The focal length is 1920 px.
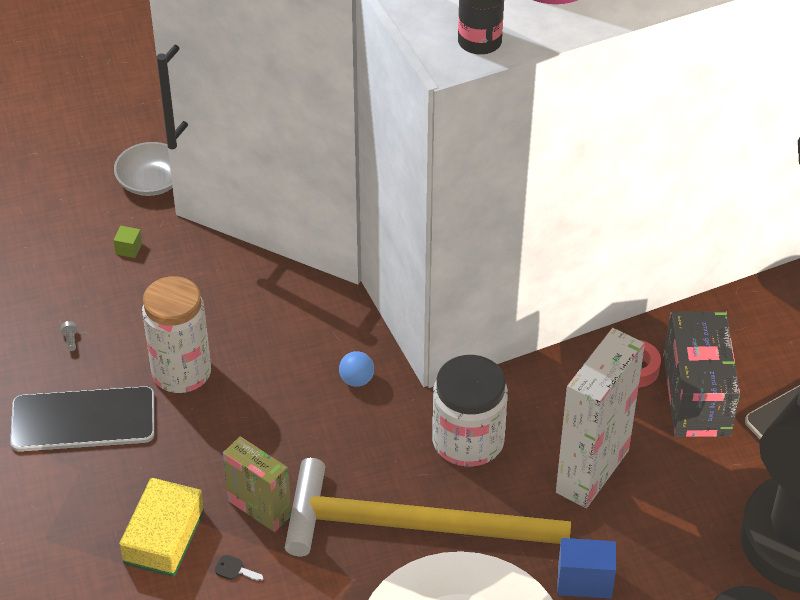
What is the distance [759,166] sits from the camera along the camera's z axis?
2139mm

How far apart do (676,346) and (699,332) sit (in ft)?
0.11

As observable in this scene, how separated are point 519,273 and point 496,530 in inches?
11.13

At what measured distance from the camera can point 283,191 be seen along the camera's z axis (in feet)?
7.27

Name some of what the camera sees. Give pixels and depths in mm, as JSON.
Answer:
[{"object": "sponge", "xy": [162, 527], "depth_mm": 1996}, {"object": "key", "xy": [234, 569], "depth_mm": 2003}]

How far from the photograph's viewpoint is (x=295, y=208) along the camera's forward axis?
2227mm

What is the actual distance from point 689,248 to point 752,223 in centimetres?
8.3

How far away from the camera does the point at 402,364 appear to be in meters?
2.19

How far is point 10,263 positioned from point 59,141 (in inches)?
8.41

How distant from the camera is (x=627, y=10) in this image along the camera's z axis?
1913 millimetres

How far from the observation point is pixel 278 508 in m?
2.02

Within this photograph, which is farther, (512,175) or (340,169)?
(340,169)

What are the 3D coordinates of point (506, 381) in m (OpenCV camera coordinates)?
(0.121, 0.093, 2.176)

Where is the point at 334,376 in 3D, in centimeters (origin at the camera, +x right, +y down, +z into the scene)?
(-7.5, 8.7, 218.1)

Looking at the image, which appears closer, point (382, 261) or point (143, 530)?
point (143, 530)

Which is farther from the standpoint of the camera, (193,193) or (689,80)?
(193,193)

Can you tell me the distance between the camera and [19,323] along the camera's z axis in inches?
87.93

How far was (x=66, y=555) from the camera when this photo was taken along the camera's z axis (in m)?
2.02
